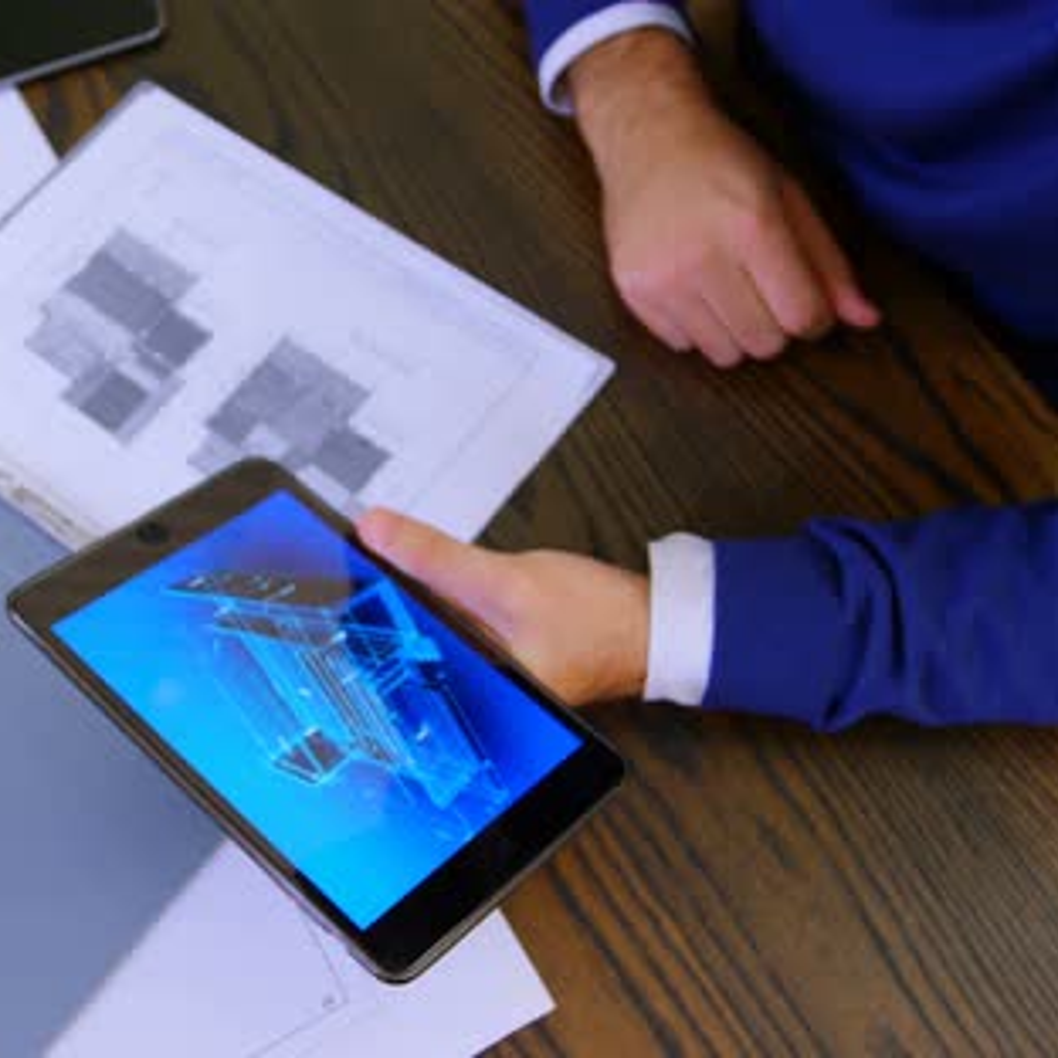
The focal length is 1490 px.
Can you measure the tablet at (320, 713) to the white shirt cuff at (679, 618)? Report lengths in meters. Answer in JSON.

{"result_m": 0.16}

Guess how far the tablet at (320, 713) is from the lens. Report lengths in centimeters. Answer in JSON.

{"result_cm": 60}

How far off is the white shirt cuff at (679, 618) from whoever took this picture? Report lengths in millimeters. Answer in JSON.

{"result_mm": 632}

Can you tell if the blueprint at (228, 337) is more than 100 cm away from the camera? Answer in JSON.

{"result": false}

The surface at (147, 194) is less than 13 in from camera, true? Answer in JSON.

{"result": false}

